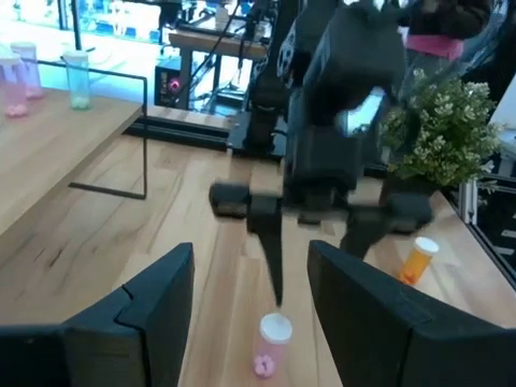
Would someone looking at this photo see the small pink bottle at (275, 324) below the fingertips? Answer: yes
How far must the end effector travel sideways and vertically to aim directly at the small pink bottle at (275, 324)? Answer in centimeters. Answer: right by 3.7 centimetres / down by 14.4 centimetres
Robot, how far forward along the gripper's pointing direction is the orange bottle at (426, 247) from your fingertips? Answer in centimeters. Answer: 26.9 centimetres
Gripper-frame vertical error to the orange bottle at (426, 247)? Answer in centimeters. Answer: down by 14.1 centimetres
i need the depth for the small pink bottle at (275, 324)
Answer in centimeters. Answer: 29.1 centimetres
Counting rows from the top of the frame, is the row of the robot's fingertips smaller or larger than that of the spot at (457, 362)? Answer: smaller
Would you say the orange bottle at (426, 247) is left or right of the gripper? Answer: right
